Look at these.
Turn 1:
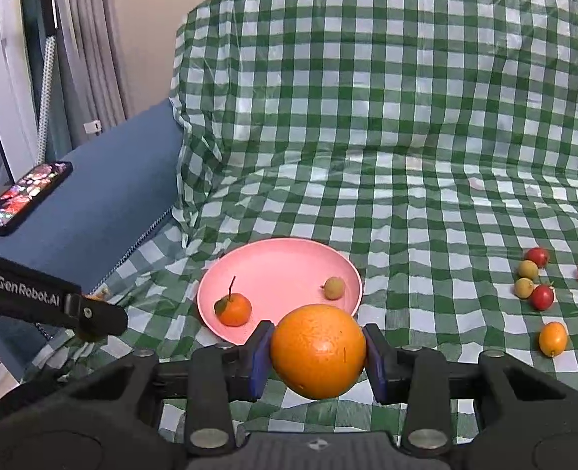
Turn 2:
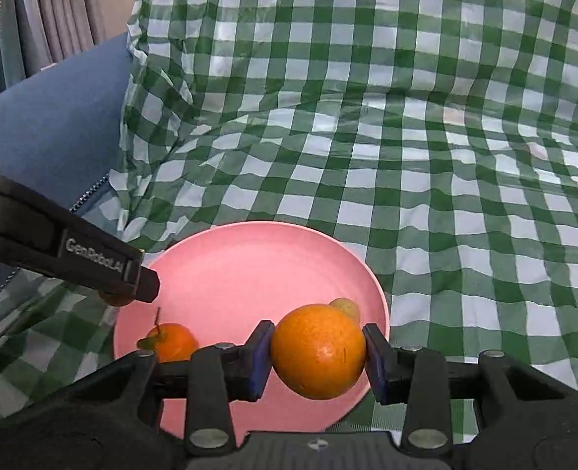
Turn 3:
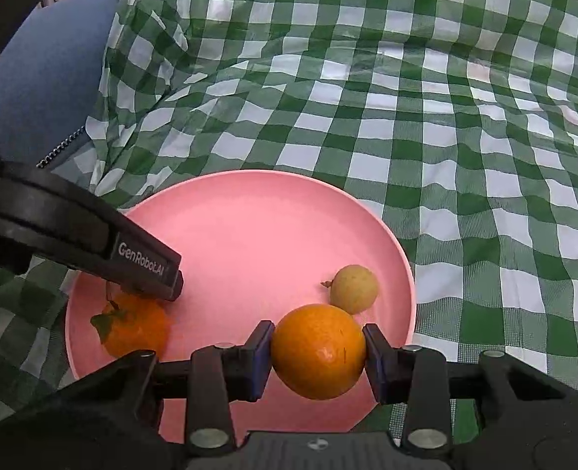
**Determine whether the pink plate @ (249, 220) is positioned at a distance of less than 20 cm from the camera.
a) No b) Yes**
a

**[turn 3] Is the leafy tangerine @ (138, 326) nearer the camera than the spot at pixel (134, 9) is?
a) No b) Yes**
b

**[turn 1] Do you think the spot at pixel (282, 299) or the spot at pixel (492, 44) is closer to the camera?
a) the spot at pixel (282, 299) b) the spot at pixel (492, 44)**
a

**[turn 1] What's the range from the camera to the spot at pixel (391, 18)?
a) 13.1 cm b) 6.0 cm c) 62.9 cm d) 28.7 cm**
c

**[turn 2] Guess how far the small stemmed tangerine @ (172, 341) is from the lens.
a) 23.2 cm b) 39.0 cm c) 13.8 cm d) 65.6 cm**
a

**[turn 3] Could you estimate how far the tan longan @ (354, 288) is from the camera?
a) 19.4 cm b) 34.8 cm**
a

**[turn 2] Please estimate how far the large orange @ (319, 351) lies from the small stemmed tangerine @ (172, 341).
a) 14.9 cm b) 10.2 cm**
a

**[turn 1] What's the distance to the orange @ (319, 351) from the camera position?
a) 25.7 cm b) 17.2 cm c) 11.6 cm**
c

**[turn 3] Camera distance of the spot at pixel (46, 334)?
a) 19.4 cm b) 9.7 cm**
a

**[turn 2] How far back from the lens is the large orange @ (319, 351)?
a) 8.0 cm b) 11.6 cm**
b

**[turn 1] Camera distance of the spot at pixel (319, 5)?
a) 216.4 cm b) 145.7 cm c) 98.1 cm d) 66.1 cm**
d

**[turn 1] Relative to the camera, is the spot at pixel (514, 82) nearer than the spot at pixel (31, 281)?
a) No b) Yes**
a

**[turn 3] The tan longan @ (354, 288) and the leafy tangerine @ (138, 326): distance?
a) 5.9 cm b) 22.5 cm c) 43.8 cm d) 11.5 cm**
d

